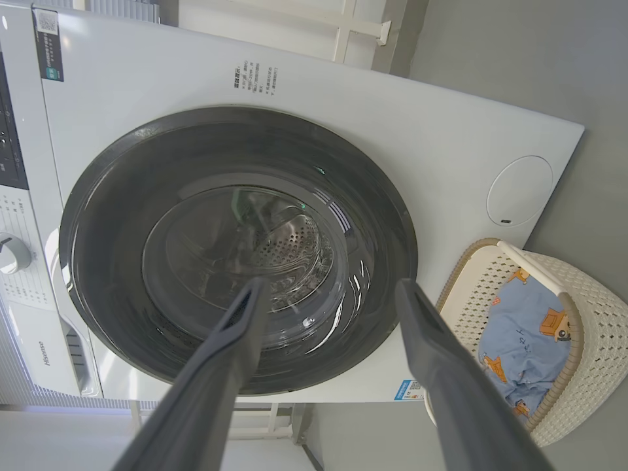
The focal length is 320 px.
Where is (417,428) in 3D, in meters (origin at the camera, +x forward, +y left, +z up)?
(0.783, -0.252, -0.475)

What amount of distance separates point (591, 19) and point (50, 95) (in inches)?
27.97

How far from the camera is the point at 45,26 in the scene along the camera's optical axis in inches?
11.62

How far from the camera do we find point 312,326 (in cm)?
51.9

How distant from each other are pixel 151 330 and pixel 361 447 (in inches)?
35.59

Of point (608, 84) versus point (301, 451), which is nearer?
point (608, 84)

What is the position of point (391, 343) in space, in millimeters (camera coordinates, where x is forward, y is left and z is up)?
(559, -134, -188)

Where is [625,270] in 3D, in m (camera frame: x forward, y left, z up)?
(0.374, -0.381, -0.043)

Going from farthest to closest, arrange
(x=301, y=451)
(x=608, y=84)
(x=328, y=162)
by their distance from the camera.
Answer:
(x=301, y=451), (x=608, y=84), (x=328, y=162)

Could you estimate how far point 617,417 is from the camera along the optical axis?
1.191ft

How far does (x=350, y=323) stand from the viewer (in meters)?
0.49

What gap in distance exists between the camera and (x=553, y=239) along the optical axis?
0.48m

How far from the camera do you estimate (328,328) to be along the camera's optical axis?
502mm

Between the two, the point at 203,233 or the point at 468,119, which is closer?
the point at 468,119

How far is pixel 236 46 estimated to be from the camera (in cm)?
32.5

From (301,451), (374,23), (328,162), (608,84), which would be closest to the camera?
(328,162)

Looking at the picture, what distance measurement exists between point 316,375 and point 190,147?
39.8 centimetres

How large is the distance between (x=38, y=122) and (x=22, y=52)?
0.07 metres

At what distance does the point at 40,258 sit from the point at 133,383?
0.25 m

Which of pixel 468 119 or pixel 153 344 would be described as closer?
pixel 468 119

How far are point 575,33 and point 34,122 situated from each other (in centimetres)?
73.4

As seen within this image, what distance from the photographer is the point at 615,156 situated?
0.40 meters

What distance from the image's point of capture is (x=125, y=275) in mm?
430
